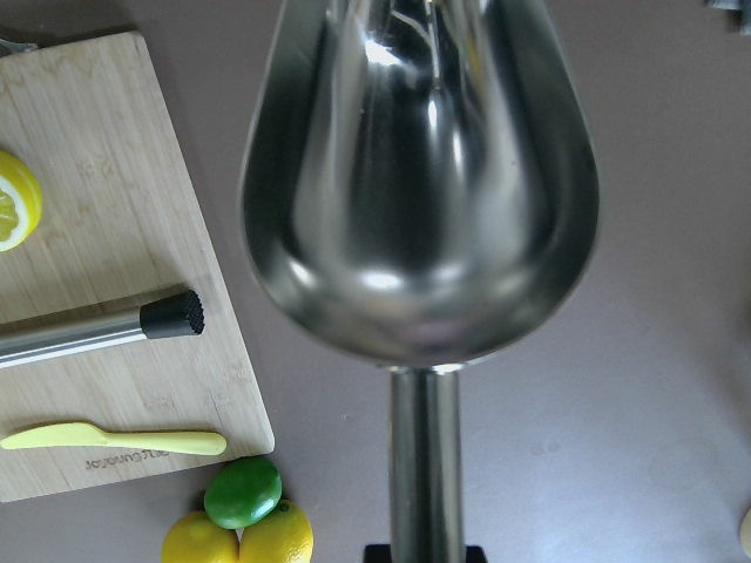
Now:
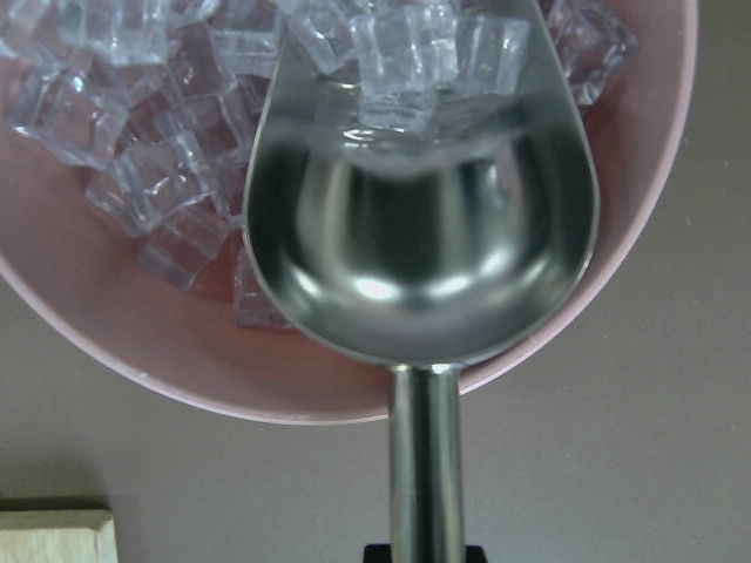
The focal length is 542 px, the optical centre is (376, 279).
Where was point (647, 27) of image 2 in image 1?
out of view
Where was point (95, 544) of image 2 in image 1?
[136, 46]
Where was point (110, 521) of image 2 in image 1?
[143, 38]
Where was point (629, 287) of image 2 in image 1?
out of view
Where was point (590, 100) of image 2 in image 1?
out of view
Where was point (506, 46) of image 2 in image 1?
out of view
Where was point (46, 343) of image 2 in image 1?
out of view
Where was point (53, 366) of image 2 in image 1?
out of view
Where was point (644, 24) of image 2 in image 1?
out of view
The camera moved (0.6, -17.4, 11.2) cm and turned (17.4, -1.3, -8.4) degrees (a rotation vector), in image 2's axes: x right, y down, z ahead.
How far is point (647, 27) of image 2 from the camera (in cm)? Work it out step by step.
Match in image 1: out of view, so can't triangulate
Depth ≈ 16.9 cm
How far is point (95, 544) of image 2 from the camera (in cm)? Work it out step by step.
Match in image 1: (136, 46)
Lens distortion: small
Corrected for the turn = (136, 46) rotated by (-17.4, 1.3, 8.4) degrees = (192, 196)
Parallax in y = 196 - 544 = -348 px
Pixels from centre = 196 - 279 = -83 px
Depth = (focal length × move down - pixels from centre × move ahead) / parallax = (542 × (-17.4) - (-83) × 11.2) / (-348) = (-9430.8 - (-929.6)) / (-348) = -8501.2 / (-348) = 24.4 cm
